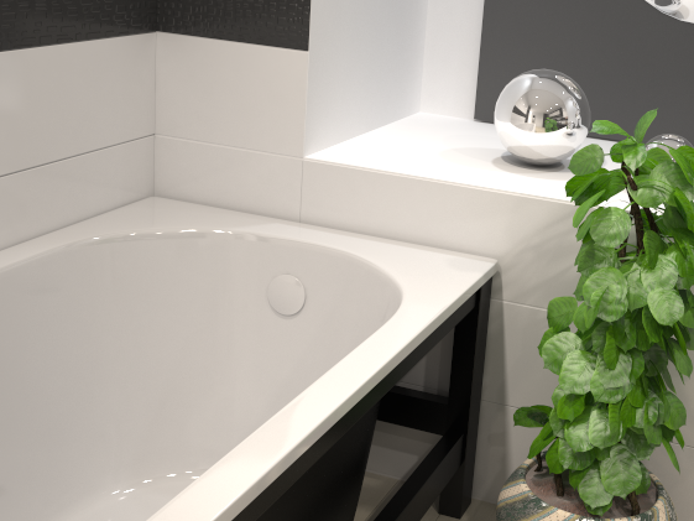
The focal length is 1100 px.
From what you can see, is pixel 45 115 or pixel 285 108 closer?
pixel 45 115

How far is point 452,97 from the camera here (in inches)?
140

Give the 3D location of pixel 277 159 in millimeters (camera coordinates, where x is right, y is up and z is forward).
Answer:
(-181, 268, 2912)

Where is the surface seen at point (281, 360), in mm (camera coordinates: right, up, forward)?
(-164, -254, 2849)

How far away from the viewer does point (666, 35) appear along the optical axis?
10.5 feet

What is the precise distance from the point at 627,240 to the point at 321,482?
95 centimetres

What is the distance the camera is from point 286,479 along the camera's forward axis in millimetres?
1797

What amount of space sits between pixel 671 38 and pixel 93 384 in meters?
1.90

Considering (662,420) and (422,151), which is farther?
(422,151)

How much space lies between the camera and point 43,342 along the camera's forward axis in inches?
103

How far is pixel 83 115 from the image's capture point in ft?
9.05

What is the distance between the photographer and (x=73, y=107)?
2719 mm

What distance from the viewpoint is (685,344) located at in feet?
7.70

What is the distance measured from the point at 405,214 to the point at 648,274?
0.75m

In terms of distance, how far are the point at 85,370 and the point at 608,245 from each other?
4.29 ft

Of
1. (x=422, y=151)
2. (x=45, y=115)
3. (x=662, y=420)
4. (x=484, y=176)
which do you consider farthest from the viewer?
(x=422, y=151)

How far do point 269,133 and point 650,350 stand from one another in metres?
1.16

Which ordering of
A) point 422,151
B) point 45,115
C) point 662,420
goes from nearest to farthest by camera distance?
point 662,420 → point 45,115 → point 422,151

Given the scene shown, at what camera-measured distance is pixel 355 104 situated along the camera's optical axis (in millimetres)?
3124

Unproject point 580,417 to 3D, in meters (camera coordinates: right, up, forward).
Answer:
(0.50, -0.34, 2.34)

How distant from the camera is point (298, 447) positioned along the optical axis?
5.79 feet

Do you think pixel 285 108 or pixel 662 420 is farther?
pixel 285 108

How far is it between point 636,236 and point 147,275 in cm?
121
